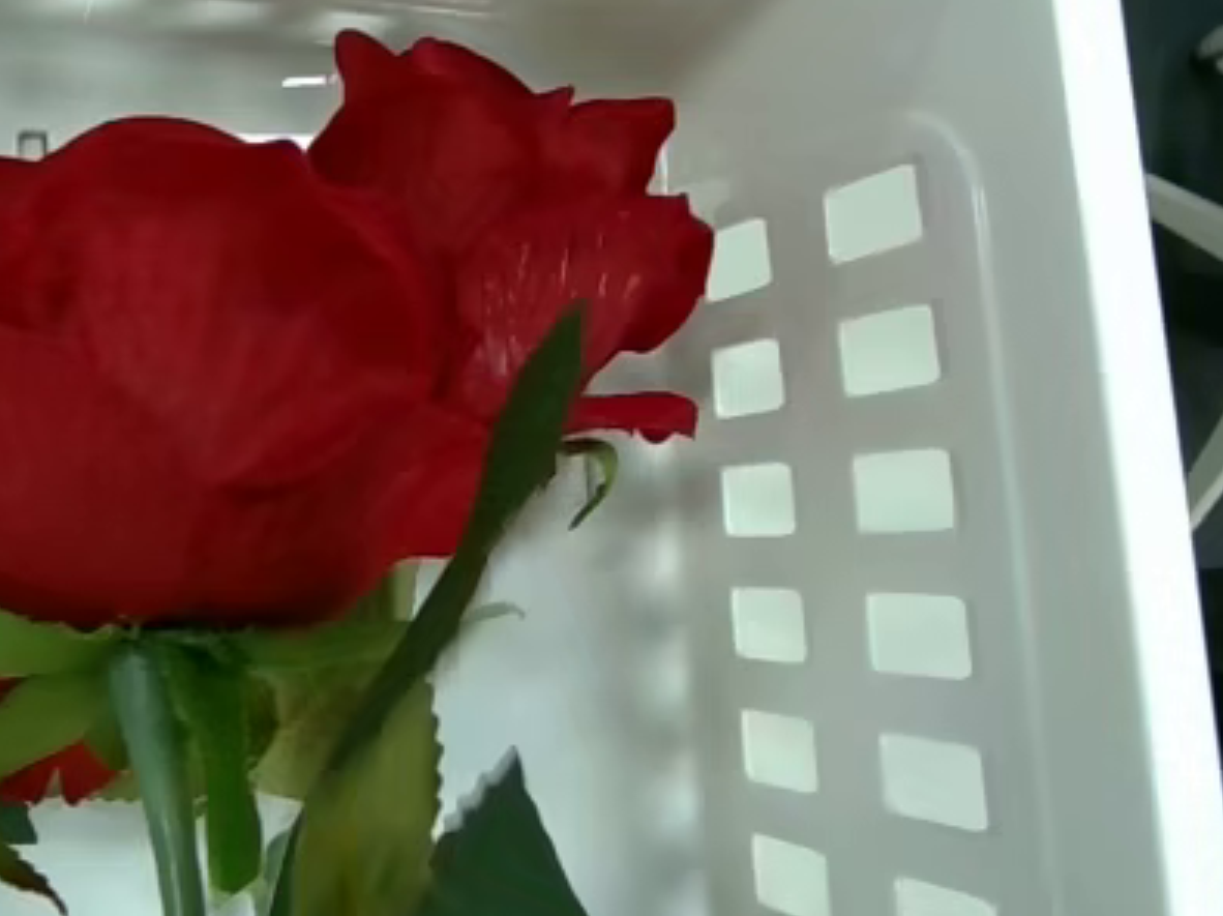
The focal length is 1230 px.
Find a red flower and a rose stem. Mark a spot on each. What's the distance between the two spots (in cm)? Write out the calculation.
Red flower: at (519, 209), depth ≈ 18.8 cm
Rose stem: at (147, 721), depth ≈ 15.3 cm
Gap in the image plane ≈ 8.4 cm
Depth gap = 18.8 - 15.3 = 3.5 cm
Straight-line distance = √(gap in the image plane² + depth gap²) = √(8.4² + 3.5²) = 9.1 cm
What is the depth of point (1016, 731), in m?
0.19
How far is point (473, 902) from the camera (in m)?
0.12
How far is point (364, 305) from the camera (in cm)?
16.2
